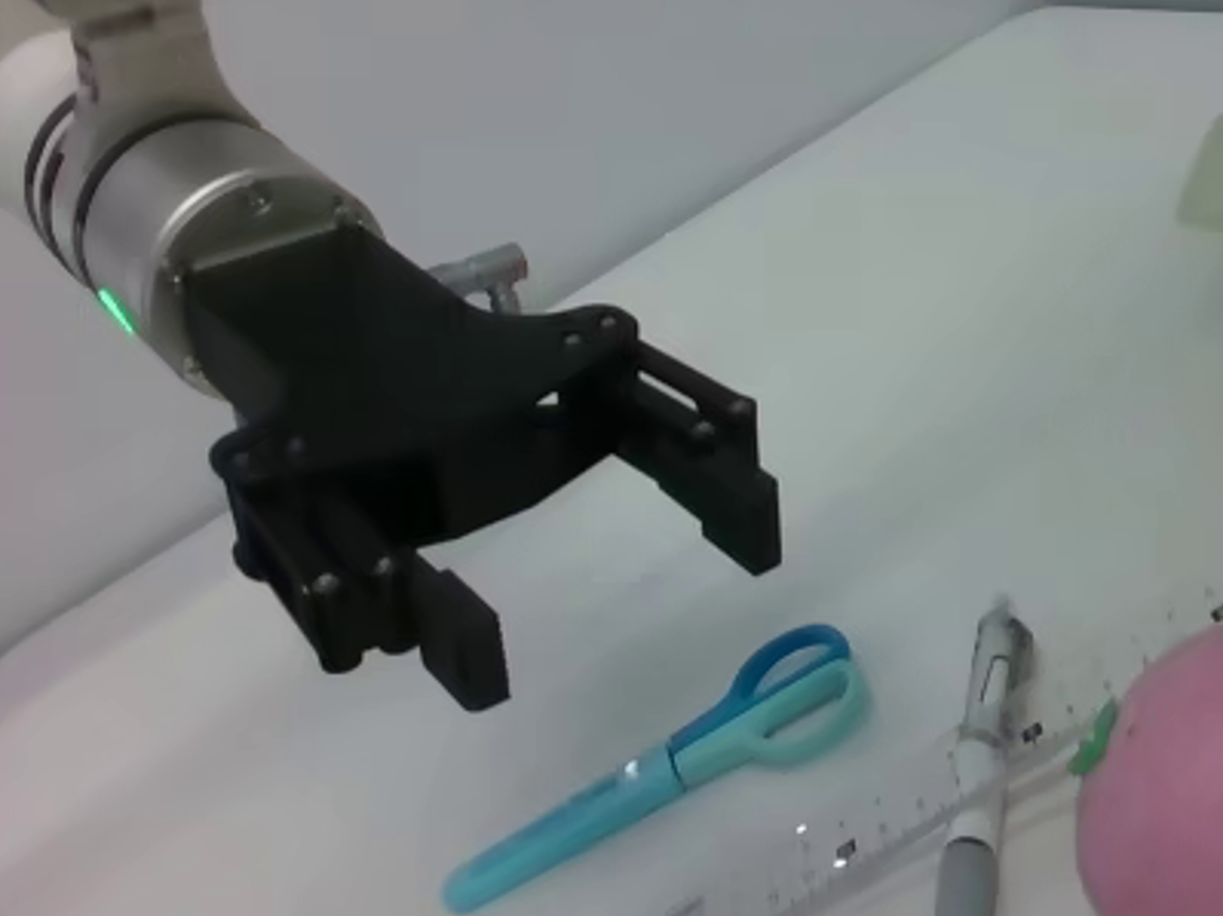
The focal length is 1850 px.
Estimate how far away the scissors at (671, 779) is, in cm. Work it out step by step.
True span ≈ 11.3 cm
Edge pixels: (483, 905), (850, 661)
Span in the image = √((850 − 483)² + (905 − 661)²) = 441 px
Distance from the camera = focal length × true span / span in the image = 1850 × 11.3 / 441 = 47.4 cm
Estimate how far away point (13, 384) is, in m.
0.796
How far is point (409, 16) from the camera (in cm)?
84.3
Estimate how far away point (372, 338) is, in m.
0.389
